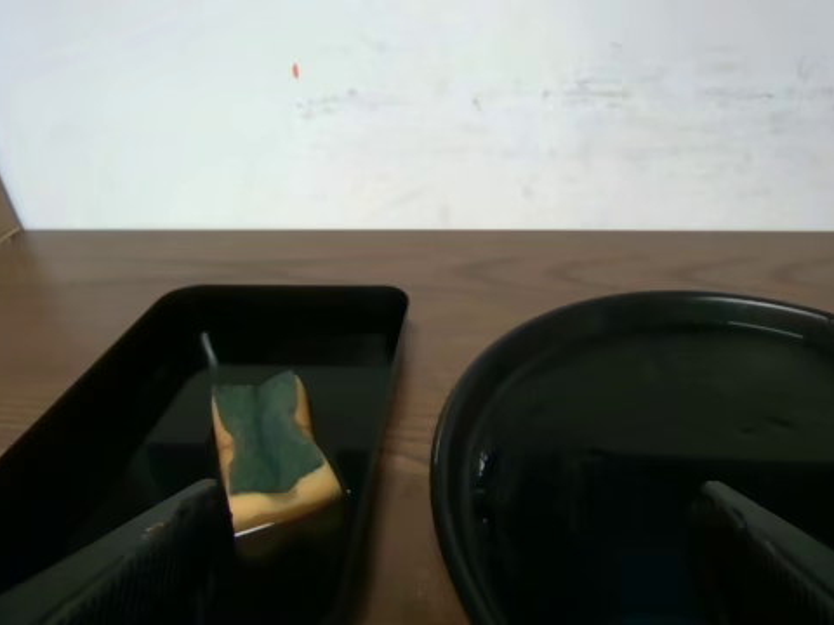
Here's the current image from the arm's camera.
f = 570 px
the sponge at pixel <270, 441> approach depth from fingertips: 0.167 m
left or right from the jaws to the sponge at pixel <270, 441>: left
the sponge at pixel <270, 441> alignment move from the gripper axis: left 0.100 m, down 0.120 m
